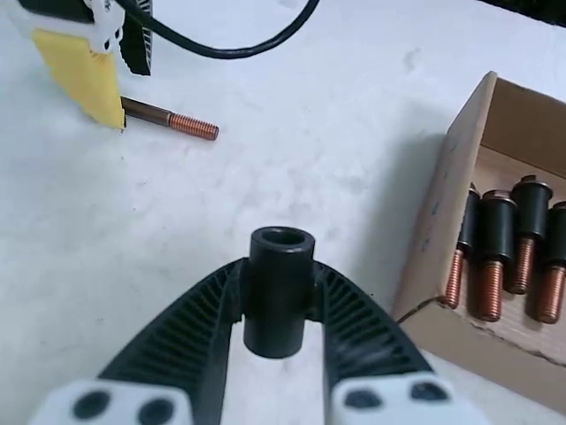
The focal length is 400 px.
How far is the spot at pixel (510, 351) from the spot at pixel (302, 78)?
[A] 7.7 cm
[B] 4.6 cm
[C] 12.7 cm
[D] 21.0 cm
D
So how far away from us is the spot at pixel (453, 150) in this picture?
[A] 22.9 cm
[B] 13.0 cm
A
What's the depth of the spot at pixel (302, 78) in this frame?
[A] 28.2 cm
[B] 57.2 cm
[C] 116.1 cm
A
